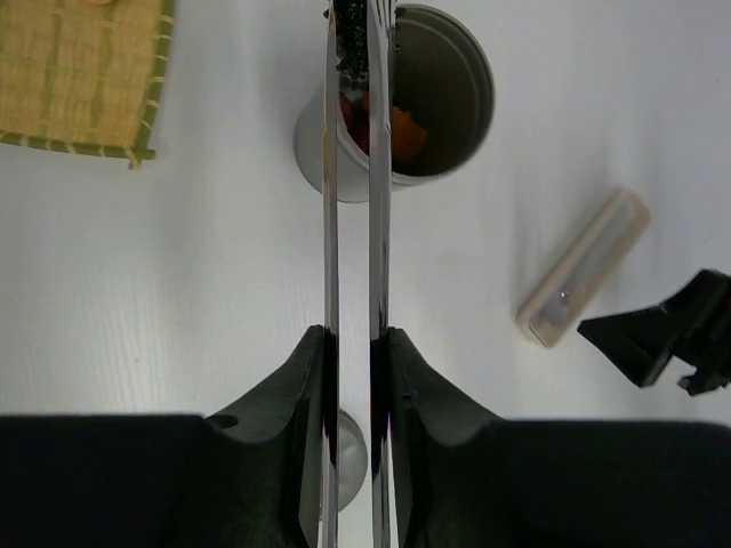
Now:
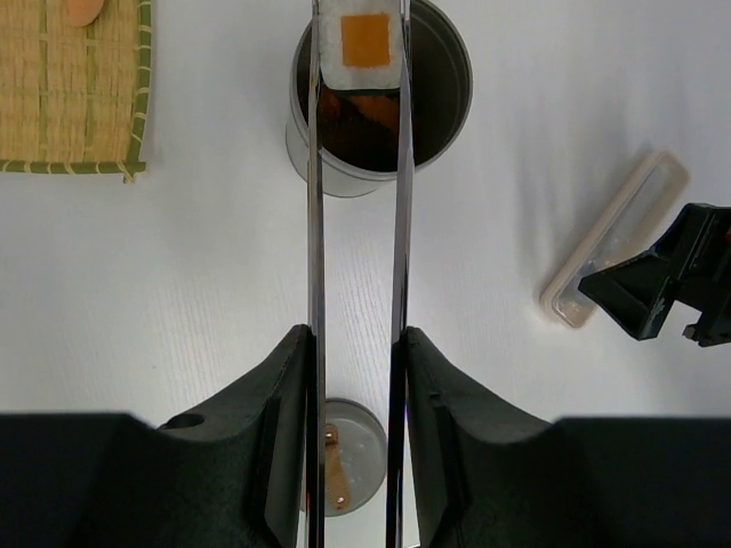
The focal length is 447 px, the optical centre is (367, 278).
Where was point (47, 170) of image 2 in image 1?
[46, 146]
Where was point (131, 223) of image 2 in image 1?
[129, 210]
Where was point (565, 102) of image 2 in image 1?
[551, 138]
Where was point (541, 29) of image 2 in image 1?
[534, 70]
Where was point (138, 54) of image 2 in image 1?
[157, 43]
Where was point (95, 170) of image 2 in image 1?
[98, 153]
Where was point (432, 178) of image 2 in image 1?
[428, 195]
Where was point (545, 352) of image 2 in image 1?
[519, 369]
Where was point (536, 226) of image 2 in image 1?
[518, 249]
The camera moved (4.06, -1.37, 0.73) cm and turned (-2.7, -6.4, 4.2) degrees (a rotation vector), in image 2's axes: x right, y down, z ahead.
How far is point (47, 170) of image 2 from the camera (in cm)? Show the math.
Same point in image 1: (46, 146)
Lens distortion: small
Corrected for the turn = (46, 146) rotated by (2.7, 6.4, -4.2) degrees = (104, 154)
Disparity in x = 104 - 47 = 57 px
Pixels from centre = 104 - 367 = -263 px
Depth = (focal length * move right - pixels from centre * move ahead) / disparity = (447 * 4.06 - (-263) * 0.73) / 57 = (1814.82 - (-191.99)) / 57 = 2006.81 / 57 = 35.2 cm
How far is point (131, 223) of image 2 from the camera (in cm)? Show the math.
Same point in image 1: (129, 210)
Lens distortion: small
Corrected for the turn = (129, 210) rotated by (2.7, 6.4, -4.2) degrees = (183, 207)
Disparity in x = 183 - 131 = 52 px
Pixels from centre = 183 - 367 = -184 px
Depth = (focal length * move right - pixels from centre * move ahead) / disparity = (447 * 4.06 - (-184) * 0.73) / 52 = (1814.82 - (-134.32)) / 52 = 1949.14 / 52 = 37.5 cm
